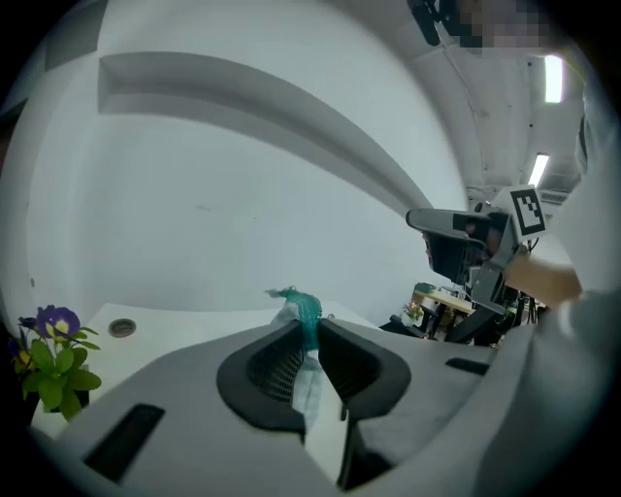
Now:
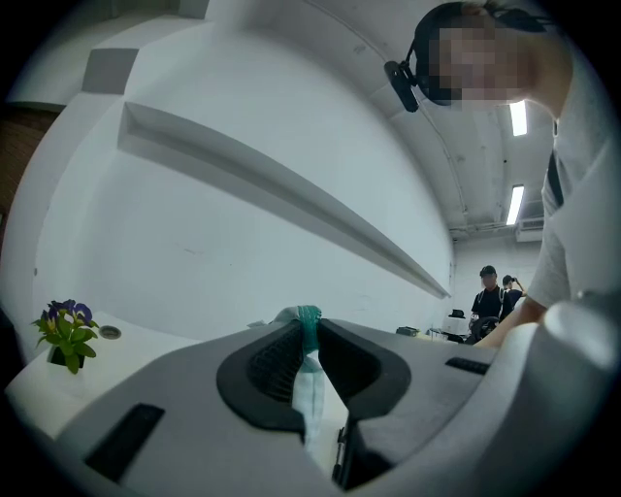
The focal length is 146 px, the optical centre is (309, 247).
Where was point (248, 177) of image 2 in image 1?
[264, 114]
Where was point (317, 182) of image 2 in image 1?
[350, 118]
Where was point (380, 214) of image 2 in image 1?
[411, 160]
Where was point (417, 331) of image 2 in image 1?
[435, 287]
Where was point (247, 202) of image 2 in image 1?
[266, 143]
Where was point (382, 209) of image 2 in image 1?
[412, 155]
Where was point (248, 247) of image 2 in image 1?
[273, 196]
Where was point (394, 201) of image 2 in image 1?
[422, 149]
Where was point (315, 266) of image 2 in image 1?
[346, 216]
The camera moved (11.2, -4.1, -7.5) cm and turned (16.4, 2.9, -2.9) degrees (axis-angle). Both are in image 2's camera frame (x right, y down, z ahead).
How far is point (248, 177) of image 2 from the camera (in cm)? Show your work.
Same point in image 1: (264, 114)
Lens distortion: too large to triangulate
Depth: about 63.4 cm
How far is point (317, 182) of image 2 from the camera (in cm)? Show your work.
Same point in image 1: (350, 118)
Lens distortion: too large to triangulate
Depth: about 64.8 cm
